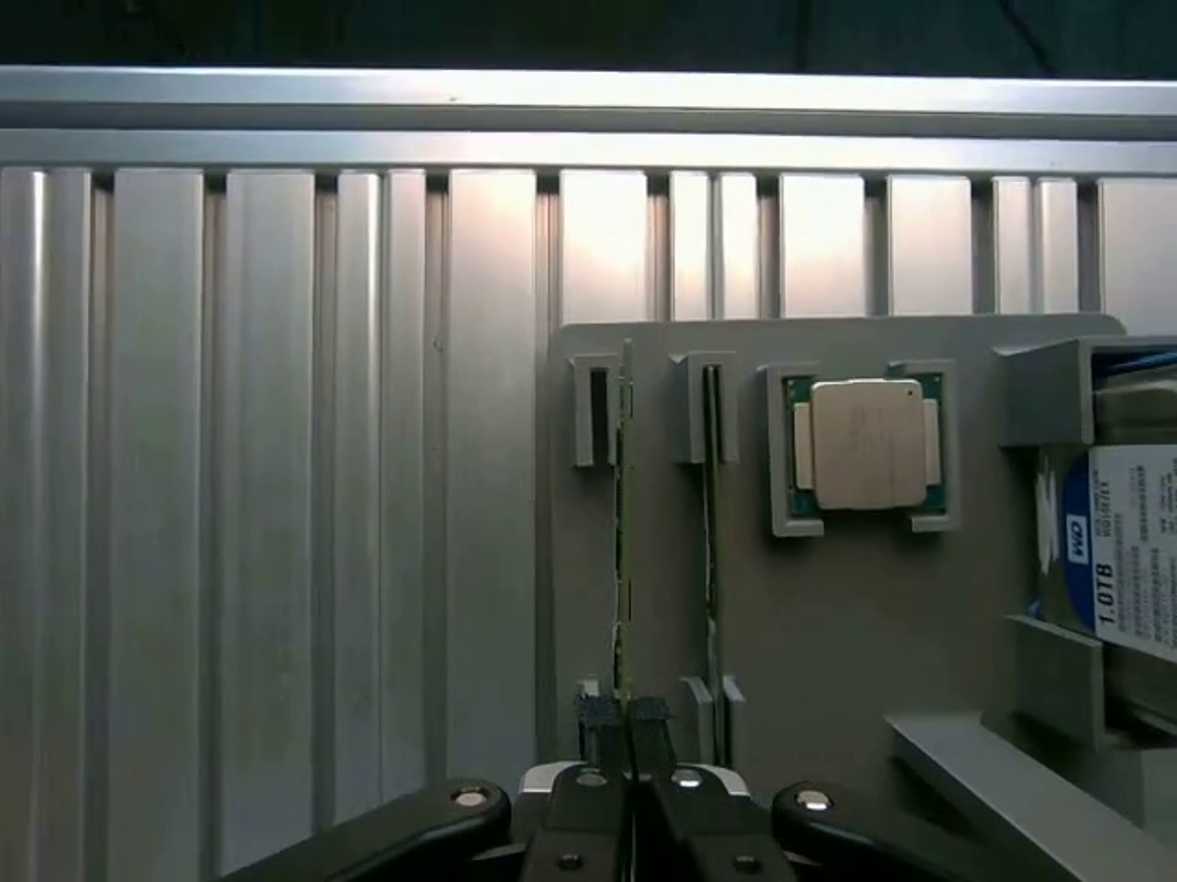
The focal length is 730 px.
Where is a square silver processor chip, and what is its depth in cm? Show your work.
Pixel: (868, 421)
Endpoints: (866, 379), (871, 507)
Span in the image = √((871 - 866)² + (507 - 379)²) = 128 px
Actual span ≈ 4.3 cm
Depth = focal length · actual span / span in the image = 730 · 4.3 / 128 = 24.5 cm
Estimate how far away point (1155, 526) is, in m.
0.198
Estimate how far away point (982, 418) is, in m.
0.255
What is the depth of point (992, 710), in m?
0.253
